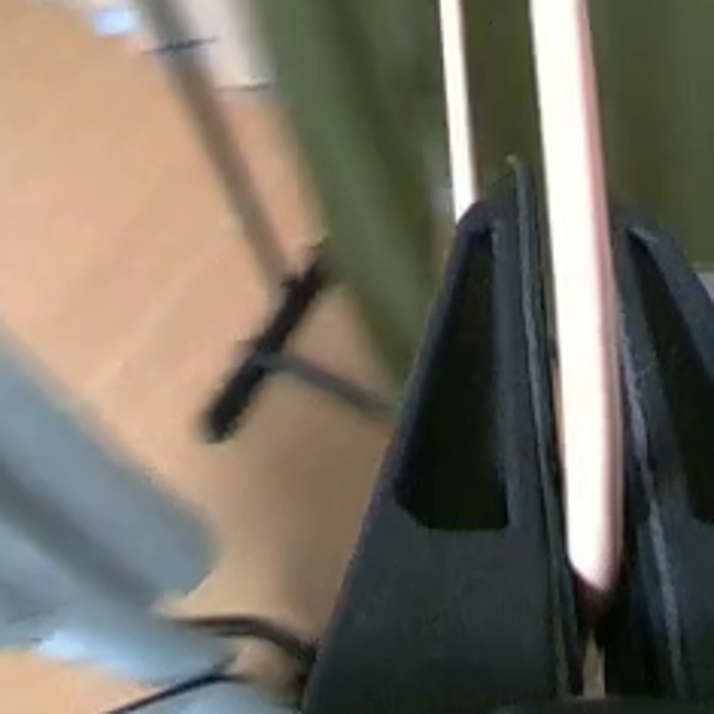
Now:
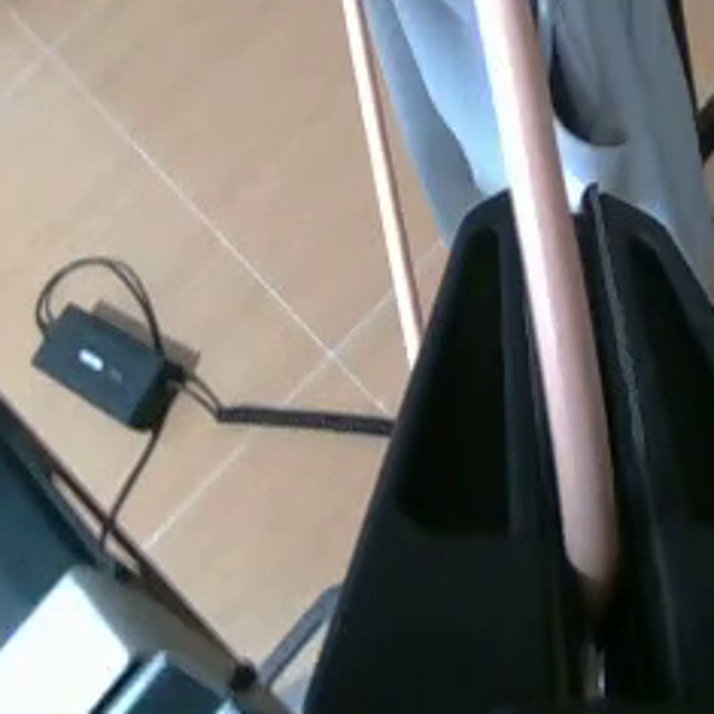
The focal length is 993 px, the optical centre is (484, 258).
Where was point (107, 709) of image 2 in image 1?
out of view
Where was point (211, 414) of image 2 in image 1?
out of view
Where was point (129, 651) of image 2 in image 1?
out of view
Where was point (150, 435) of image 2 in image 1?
out of view
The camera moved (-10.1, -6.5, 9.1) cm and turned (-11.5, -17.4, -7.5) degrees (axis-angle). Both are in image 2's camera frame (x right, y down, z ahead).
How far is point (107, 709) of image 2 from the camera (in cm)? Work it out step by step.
Same point in image 1: out of view, so can't triangulate
Estimated depth: about 38.0 cm
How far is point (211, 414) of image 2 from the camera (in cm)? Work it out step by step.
Same point in image 1: out of view, so can't triangulate
Estimated depth: about 127.4 cm
